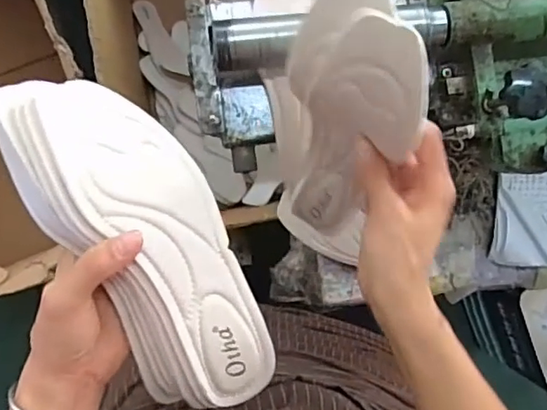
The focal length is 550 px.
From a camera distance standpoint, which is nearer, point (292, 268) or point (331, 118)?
point (331, 118)

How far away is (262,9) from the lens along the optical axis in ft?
1.471

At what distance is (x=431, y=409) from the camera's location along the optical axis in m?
0.351

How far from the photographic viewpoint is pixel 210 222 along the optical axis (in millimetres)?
341

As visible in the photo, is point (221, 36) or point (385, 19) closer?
point (385, 19)

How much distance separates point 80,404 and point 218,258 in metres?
0.122

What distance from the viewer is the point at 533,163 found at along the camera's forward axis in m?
0.448

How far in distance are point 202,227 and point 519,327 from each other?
96.8 cm

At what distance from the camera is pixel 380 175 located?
14.24 inches

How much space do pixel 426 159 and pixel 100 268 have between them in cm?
21.1

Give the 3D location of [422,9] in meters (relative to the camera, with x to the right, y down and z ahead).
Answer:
(0.114, -0.149, 0.408)

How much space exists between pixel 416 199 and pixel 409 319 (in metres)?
0.078

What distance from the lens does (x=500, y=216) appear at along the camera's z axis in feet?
2.183

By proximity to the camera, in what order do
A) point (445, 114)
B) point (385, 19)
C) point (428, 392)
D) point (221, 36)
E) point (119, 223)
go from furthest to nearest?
point (445, 114)
point (221, 36)
point (428, 392)
point (119, 223)
point (385, 19)

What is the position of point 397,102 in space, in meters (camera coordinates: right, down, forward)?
(0.072, -0.060, 0.313)

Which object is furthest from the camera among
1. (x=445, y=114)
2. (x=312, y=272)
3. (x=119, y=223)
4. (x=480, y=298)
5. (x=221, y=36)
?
(x=480, y=298)

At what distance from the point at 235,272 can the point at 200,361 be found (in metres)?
0.057

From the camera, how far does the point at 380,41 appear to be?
294 millimetres

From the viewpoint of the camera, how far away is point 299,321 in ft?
2.158

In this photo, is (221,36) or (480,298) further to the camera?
(480,298)

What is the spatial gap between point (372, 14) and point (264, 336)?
0.671ft

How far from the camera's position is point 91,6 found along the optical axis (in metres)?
0.830

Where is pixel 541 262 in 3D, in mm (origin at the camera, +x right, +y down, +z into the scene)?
(342, 73, 676)
